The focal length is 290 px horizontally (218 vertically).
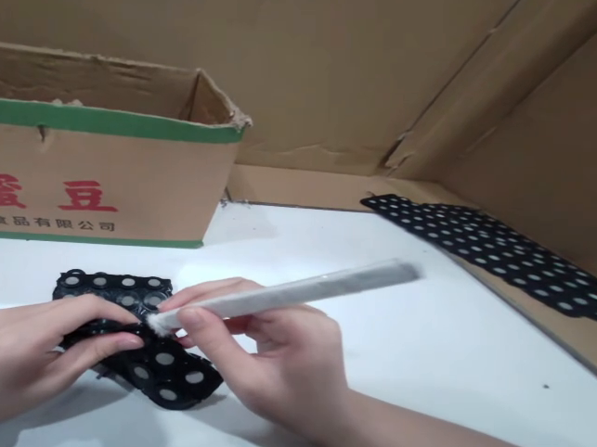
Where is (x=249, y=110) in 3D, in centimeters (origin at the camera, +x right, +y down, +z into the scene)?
(-8.9, -25.5, 57.2)

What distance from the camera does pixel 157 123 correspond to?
20.5cm

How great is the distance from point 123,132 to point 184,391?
23.1 cm

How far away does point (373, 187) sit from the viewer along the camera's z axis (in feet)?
2.157

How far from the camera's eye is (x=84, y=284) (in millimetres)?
192

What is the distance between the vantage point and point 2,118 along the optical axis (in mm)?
160

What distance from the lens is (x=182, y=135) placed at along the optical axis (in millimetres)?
217

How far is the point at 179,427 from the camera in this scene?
5.51 inches

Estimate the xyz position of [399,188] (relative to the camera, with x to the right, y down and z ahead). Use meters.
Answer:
(0.167, -0.077, 0.700)

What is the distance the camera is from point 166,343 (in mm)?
136

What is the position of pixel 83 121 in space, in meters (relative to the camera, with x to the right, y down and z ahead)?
(-0.140, -0.097, 0.183)

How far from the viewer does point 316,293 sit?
0.377 feet

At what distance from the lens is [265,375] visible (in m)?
0.119

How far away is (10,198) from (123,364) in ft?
0.703

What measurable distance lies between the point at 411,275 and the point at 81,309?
12.7cm
